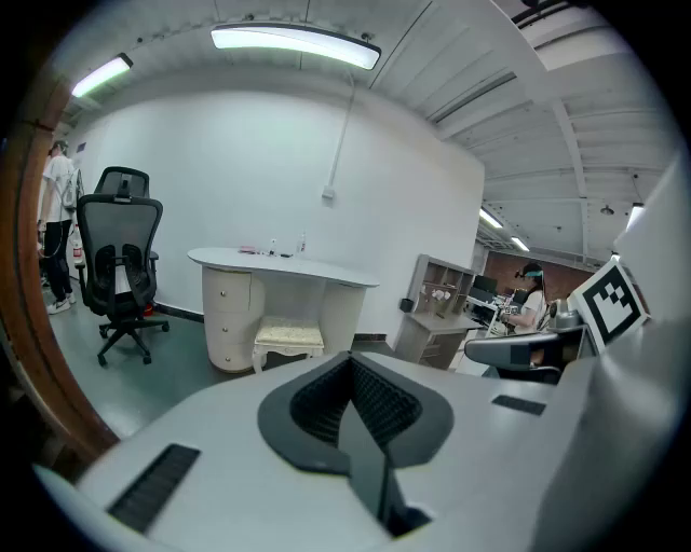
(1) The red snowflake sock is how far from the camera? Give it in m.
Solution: I don't see a red snowflake sock.
(2) Point to a stool, then give the depth in m.
Solution: x=288, y=340, 0.78 m
